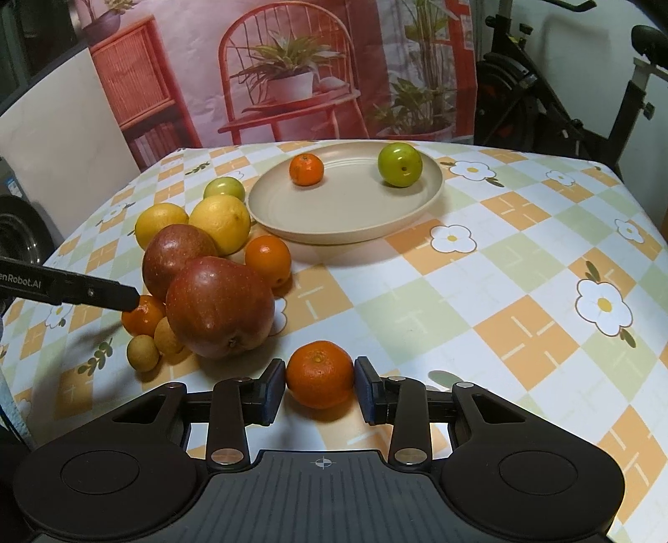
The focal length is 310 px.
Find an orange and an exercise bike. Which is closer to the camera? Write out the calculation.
Orange: pixel (318, 374), depth ≈ 13.3 cm
Exercise bike: pixel (520, 114), depth ≈ 85.8 cm
Comparison: 13.3 < 85.8
Closer to the camera: orange
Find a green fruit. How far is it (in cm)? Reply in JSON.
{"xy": [400, 163], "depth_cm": 27.9}
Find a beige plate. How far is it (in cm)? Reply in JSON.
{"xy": [351, 206], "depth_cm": 29.6}
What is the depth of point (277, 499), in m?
0.046
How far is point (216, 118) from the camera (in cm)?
79.3
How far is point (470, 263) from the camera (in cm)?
21.9
